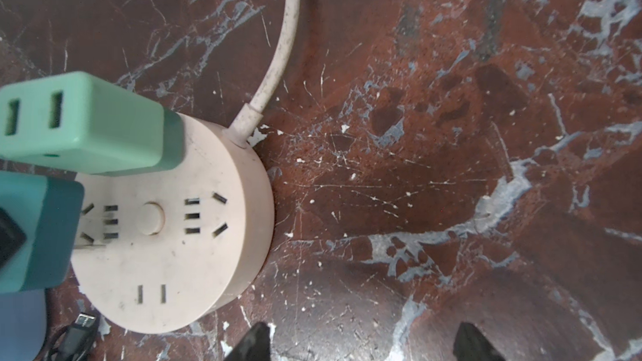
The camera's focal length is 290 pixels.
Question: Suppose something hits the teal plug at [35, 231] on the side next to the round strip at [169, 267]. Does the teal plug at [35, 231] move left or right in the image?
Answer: left

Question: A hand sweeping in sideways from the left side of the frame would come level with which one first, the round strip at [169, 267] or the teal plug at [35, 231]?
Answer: the teal plug

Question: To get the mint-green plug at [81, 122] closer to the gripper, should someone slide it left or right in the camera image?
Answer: right

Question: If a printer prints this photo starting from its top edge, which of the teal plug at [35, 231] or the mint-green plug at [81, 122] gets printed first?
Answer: the mint-green plug

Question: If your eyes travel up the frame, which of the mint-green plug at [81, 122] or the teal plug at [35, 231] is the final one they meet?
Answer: the mint-green plug

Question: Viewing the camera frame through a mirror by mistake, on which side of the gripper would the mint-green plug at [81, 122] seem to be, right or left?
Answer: right

